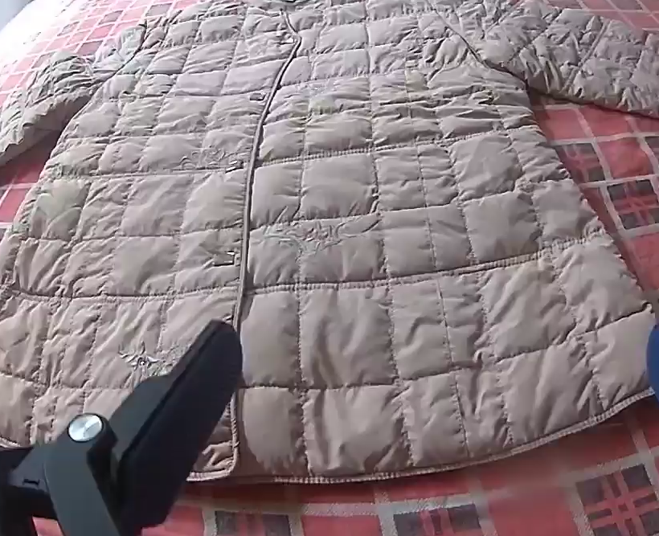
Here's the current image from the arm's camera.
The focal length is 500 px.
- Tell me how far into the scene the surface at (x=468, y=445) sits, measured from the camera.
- 23.7 cm
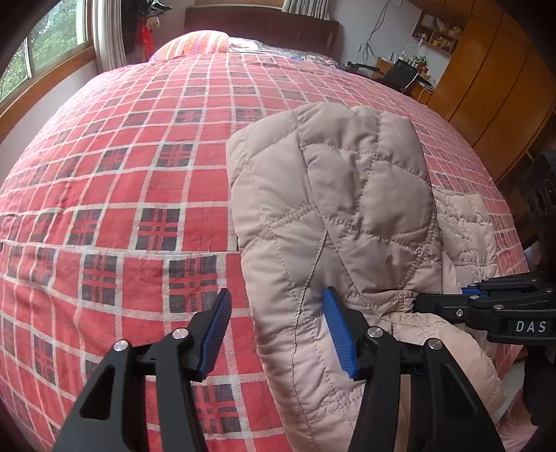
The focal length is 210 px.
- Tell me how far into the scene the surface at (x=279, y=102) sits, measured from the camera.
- 32.7 cm
